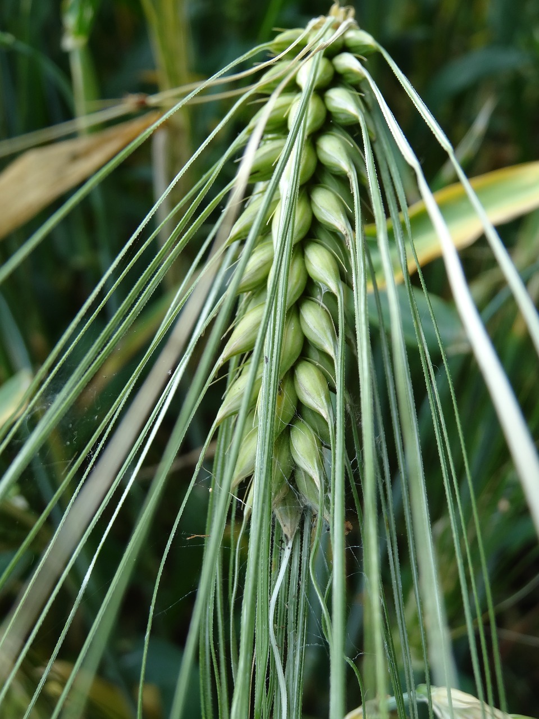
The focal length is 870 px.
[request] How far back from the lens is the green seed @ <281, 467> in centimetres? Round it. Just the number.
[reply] 11
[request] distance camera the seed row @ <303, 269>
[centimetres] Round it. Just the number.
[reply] 12
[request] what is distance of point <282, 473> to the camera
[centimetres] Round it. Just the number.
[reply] 11
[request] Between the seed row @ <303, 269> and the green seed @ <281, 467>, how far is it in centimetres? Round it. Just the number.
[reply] 3
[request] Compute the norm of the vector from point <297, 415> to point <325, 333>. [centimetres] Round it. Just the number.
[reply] 1
